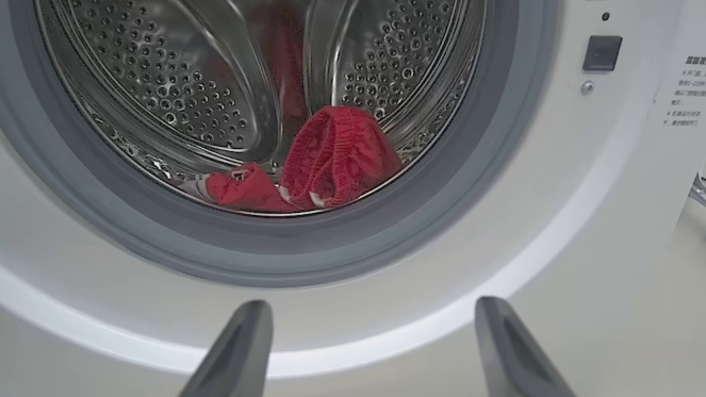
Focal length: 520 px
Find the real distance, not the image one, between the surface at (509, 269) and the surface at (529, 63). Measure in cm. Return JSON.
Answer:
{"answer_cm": 15.6}
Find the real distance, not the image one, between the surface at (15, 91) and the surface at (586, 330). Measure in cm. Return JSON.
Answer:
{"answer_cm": 43.9}
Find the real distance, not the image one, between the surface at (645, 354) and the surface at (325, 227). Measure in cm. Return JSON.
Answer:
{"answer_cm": 60.2}
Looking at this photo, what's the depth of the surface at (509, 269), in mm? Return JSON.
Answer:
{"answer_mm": 394}
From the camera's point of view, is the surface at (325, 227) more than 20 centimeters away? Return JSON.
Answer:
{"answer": true}
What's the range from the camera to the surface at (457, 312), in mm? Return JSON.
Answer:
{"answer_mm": 406}
